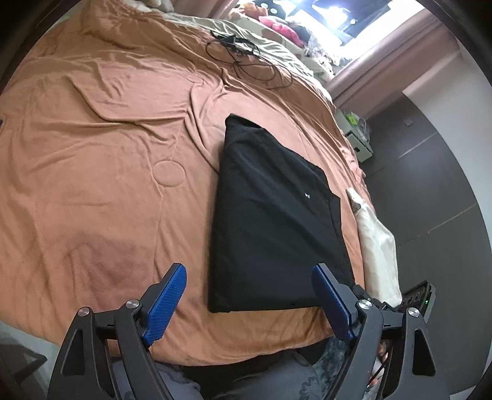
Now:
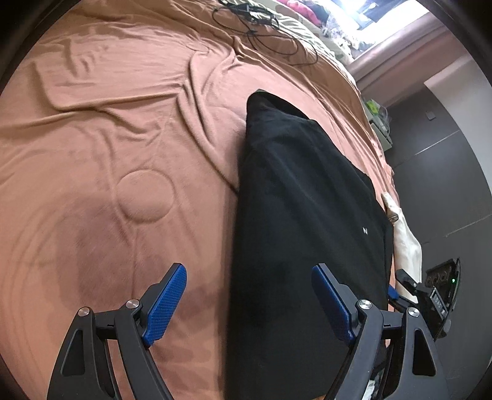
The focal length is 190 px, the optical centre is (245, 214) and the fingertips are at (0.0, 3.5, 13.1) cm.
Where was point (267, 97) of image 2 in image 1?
[236, 118]
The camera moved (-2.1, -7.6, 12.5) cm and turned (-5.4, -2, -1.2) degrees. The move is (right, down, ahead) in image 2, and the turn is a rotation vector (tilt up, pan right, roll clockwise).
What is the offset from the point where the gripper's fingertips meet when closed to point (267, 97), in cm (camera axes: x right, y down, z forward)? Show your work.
Match in image 1: (236, 118)
Lens distortion: too large to triangulate
Depth ≈ 23.7 cm
Right of the camera ≈ 3.2 cm
Down from the camera ≈ -16.8 cm
From the fingertips = (right, down, depth) − fingertips = (3.2, -16.8, 23.7) − (0.0, 3.5, 13.1) = (3.2, -20.3, 10.6) cm
Between the fingers? no
